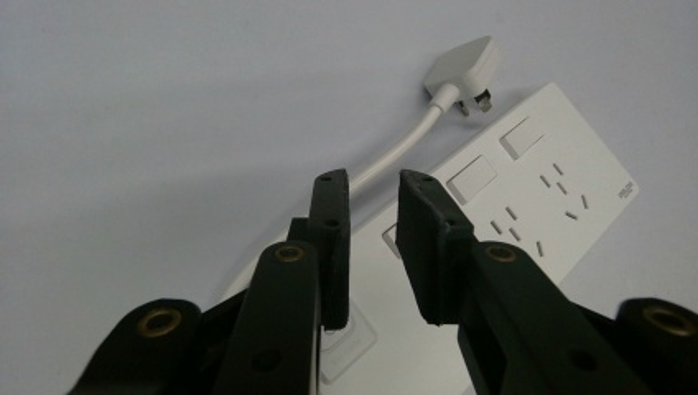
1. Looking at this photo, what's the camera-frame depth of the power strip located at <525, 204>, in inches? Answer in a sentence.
Relative to the camera, the power strip located at <525, 204> sits at a depth of 7.3 inches.
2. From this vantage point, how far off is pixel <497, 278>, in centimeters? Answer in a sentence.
From the lens, pixel <497, 278> is about 6.7 centimeters away.
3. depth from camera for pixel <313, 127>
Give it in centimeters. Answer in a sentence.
Pixel <313, 127> has a depth from the camera of 19.5 centimeters.
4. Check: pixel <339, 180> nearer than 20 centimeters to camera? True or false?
true
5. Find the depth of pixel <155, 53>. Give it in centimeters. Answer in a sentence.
Pixel <155, 53> lies at roughly 18.3 centimeters from the camera.
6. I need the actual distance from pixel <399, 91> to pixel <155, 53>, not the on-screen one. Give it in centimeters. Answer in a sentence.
Measured in 3D, the distance from pixel <399, 91> to pixel <155, 53> is 13.4 centimeters.
